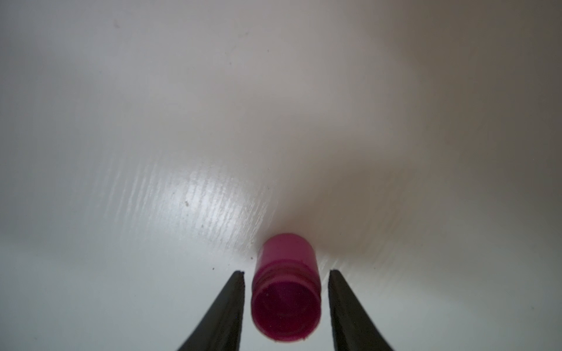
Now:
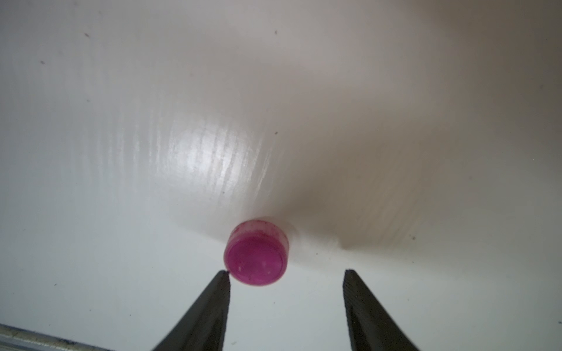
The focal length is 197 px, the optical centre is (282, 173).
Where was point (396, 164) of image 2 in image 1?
[445, 339]
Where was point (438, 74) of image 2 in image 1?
[473, 290]
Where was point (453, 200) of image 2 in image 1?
out of view
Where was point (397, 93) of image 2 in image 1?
[447, 299]
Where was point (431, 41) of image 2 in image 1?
[469, 274]
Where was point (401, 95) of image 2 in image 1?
[450, 300]
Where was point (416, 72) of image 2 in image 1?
[460, 289]
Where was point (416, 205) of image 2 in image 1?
out of view
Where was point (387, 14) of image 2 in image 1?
[444, 260]
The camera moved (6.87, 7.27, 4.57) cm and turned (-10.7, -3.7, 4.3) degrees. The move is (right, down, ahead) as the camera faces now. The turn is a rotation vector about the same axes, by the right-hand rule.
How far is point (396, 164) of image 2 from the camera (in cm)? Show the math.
Match in image 1: (445, 339)
Lens distortion: small, but non-square pixels can throw off triangulation
Estimated depth ≈ 9.2 cm
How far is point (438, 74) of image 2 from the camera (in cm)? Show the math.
Match in image 1: (473, 290)
Lens distortion: small, but non-square pixels can throw off triangulation
Estimated depth ≈ 7.8 cm
